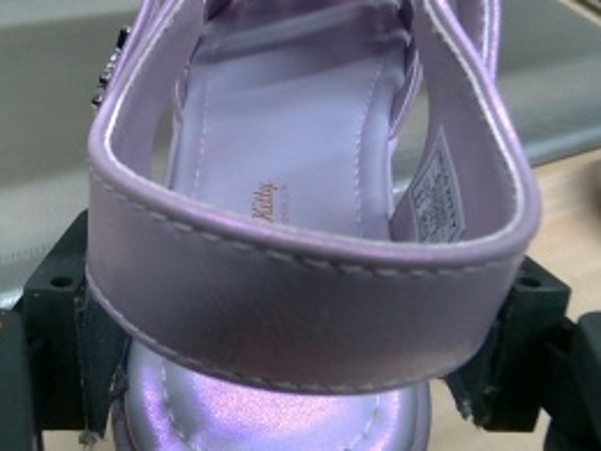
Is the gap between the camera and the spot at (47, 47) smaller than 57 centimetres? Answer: yes
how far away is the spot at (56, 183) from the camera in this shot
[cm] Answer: 20.0 centimetres
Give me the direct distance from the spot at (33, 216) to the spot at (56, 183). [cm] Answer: 1.9 centimetres
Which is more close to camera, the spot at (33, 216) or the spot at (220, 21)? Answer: the spot at (220, 21)
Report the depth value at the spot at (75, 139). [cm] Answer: 21.7 centimetres
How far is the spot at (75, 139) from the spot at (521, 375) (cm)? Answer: 20.3 centimetres
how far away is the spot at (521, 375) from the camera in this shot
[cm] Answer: 7.9 centimetres
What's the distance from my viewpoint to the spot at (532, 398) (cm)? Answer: 8.0 centimetres
